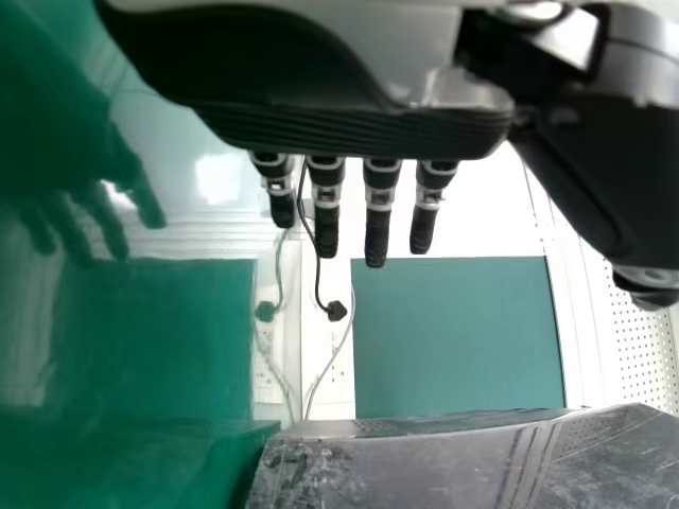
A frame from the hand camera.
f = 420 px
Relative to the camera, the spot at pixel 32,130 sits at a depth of 3.1 inches.
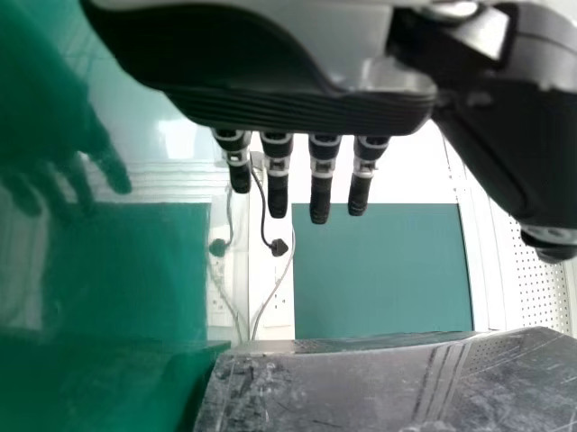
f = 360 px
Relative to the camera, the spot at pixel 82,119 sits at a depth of 4.2 inches.
